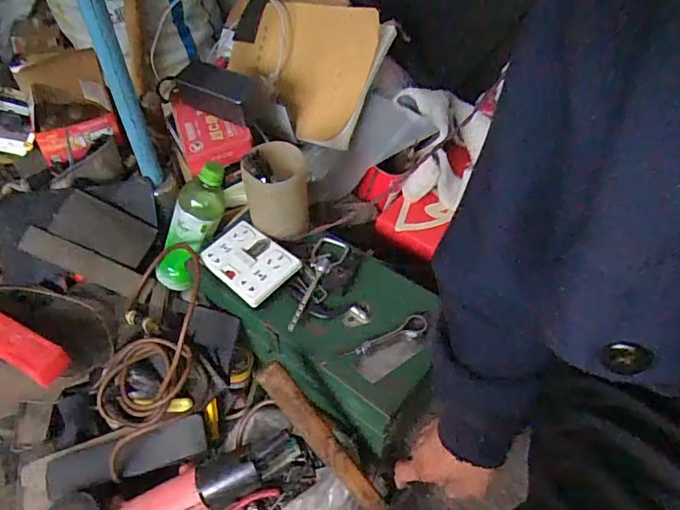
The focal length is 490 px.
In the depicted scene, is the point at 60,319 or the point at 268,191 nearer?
the point at 268,191

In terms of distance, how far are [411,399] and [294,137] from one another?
17.74 inches

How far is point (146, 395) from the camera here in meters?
0.627

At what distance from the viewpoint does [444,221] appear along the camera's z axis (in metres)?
0.752

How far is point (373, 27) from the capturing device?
69.5 centimetres

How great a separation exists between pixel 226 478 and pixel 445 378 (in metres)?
0.256

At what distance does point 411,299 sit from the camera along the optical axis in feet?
2.007

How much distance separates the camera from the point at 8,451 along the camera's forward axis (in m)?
0.606

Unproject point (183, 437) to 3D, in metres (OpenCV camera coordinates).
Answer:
(-0.191, 0.223, 0.591)

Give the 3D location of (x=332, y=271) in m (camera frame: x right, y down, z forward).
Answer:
(-0.010, 0.021, 0.632)

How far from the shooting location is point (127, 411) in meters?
0.601

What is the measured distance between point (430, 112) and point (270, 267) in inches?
13.07

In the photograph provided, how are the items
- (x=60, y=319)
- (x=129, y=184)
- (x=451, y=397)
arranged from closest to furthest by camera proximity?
1. (x=451, y=397)
2. (x=60, y=319)
3. (x=129, y=184)

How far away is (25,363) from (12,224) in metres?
0.245

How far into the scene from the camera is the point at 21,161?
78.7 cm

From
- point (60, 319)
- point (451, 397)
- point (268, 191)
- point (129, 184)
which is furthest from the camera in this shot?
point (129, 184)

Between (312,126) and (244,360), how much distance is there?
0.372m

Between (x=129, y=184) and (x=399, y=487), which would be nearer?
(x=399, y=487)

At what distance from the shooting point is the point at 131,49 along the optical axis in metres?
0.712

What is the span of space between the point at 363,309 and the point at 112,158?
1.669 ft

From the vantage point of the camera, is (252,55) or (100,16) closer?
(100,16)

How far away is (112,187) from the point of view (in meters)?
0.739

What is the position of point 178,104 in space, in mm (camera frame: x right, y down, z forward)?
(-239, -223, 704)
